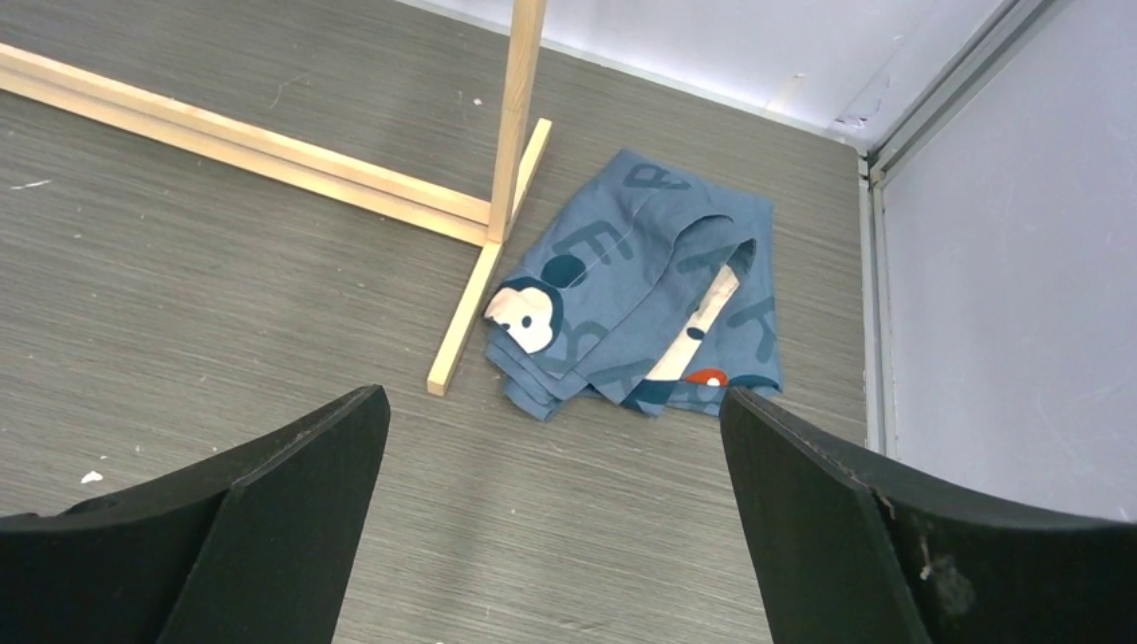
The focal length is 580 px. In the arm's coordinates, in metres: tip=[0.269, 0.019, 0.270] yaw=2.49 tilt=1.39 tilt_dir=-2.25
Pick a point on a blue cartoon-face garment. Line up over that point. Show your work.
Blue cartoon-face garment: pixel (527, 305)
Spot straight below the gripper: (483, 553)
Gap right in the picture ≈ 0.018 m
Gap up in the picture ≈ 0.164 m
Picture right, in the arm's axes = (cos(yaw), sin(yaw)) = (cos(2.49), sin(2.49)) = (-0.795, 0.606)
Picture up, in the arm's axes = (-sin(yaw), cos(yaw)) = (-0.606, -0.795)
Move = gap right × picture right + gap up × picture up = 0.018 × (-0.795, 0.606) + 0.164 × (-0.606, -0.795) = (-0.114, -0.119) m
New position = tip + move = (0.269, 0.019) + (-0.114, -0.119) = (0.155, -0.100) m
Length of the move = √((-0.114)² + (-0.119)²) = 0.165 m
Already lined up (within 0.02 m)? 0.165 ≥ 0.02, so no
